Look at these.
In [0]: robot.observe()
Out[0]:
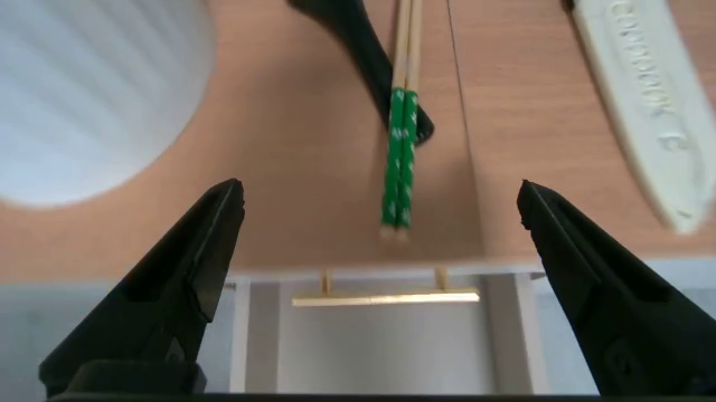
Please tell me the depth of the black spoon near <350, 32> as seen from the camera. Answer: roughly 9 inches
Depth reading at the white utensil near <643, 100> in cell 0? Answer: roughly 8 inches
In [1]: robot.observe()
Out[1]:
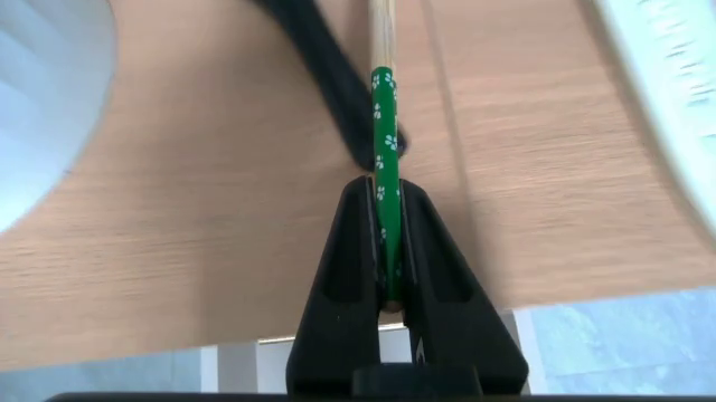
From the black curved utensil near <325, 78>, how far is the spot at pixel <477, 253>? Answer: roughly 4 inches
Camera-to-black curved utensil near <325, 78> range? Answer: roughly 6 inches
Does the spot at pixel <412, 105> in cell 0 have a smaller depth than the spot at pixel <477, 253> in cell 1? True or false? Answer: false
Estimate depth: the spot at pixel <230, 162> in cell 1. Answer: roughly 6 inches
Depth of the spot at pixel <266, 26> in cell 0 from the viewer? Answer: roughly 9 inches
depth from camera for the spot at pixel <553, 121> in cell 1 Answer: roughly 6 inches
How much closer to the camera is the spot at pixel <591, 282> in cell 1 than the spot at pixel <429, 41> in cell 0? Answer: 4 inches
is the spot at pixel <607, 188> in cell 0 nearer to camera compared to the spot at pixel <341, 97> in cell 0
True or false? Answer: true
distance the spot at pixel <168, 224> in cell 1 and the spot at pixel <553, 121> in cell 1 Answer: roughly 7 inches
